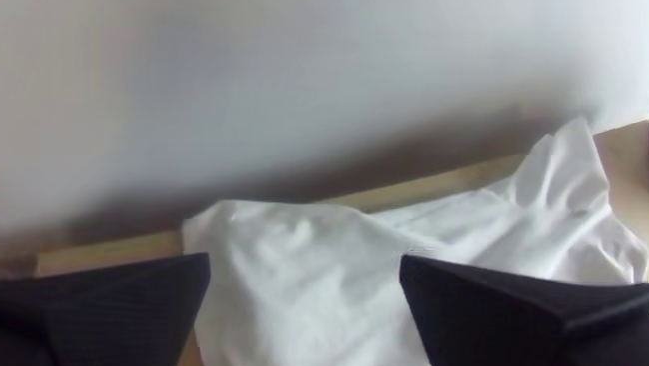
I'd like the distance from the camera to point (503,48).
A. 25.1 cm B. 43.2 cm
B
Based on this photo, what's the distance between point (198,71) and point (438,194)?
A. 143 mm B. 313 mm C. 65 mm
B
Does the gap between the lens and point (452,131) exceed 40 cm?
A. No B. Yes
B
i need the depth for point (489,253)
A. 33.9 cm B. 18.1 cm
A
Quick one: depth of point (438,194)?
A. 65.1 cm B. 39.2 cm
B
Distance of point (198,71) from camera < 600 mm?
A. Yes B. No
A
